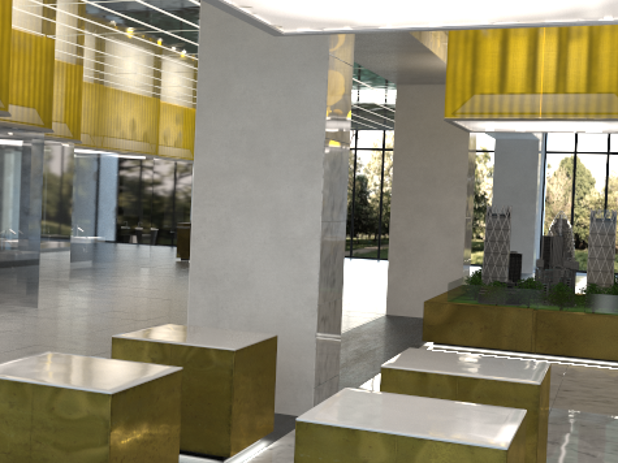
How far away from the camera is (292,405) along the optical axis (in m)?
14.1

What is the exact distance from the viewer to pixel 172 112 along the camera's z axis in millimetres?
40712

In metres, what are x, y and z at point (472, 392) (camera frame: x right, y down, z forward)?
(1.33, 1.39, 10.52)

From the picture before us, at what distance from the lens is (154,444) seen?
901cm

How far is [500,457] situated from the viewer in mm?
7498

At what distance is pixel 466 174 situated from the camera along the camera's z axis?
2733 centimetres

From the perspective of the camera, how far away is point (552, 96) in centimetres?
2110

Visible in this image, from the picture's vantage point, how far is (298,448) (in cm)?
778

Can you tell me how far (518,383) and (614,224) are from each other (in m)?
14.0

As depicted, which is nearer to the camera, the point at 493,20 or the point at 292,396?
the point at 493,20

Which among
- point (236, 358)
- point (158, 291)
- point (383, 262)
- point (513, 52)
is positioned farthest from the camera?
point (383, 262)

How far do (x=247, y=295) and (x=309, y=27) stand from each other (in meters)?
4.71

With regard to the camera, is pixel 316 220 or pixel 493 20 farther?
pixel 316 220

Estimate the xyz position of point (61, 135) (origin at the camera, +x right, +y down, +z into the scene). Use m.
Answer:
(-6.06, -2.43, 27.76)

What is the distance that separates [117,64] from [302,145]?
15.5 metres

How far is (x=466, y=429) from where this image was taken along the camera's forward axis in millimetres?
7946

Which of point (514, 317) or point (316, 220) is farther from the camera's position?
point (514, 317)

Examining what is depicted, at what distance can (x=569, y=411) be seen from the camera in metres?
16.1

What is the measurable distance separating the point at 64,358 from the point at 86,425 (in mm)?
1486

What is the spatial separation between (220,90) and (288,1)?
5.34 meters

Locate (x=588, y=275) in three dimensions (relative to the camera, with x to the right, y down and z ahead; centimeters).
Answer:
(504, 82, 2372)

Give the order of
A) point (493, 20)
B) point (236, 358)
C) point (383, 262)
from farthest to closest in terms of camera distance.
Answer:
point (383, 262), point (236, 358), point (493, 20)

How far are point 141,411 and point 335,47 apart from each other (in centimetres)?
676
